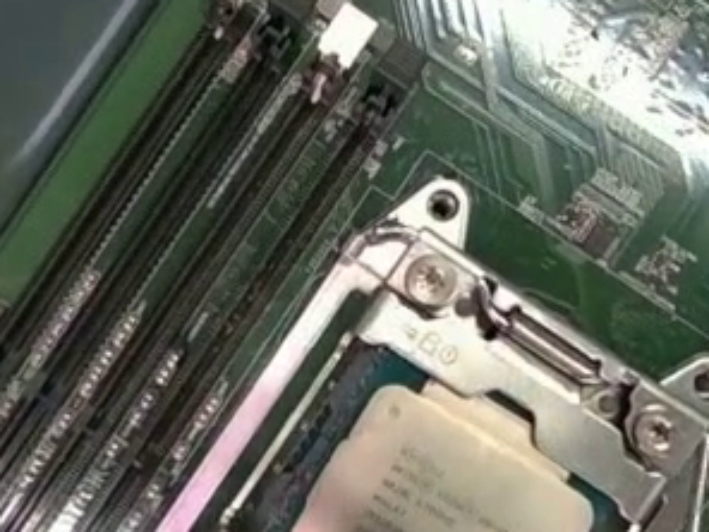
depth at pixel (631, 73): 17.3 cm
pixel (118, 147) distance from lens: 16.8 cm
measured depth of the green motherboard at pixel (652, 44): 17.3 cm
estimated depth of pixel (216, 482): 16.7 cm
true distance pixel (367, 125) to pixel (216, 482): 6.8 cm
